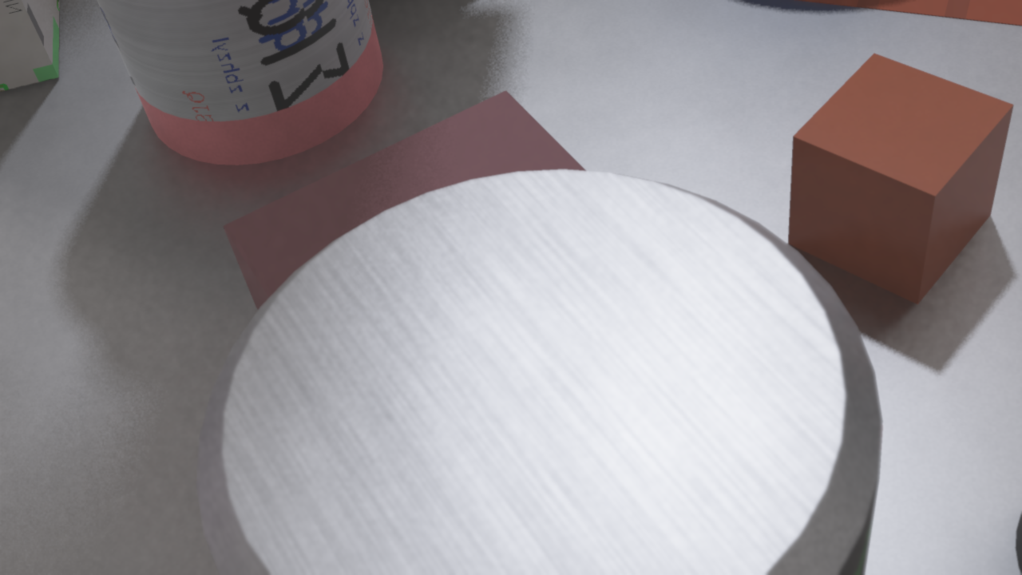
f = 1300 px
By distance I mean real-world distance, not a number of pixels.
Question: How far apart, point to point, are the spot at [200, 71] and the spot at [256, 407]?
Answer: About 19.2 cm.

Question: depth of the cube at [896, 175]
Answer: About 26.1 cm.

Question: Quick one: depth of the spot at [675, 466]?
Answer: About 12.9 cm.

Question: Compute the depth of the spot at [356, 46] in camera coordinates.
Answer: About 33.5 cm.

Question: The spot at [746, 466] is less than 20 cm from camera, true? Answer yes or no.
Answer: Yes.

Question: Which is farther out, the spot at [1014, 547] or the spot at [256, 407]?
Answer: The spot at [1014, 547].

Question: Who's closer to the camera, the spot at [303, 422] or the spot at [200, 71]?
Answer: The spot at [303, 422].

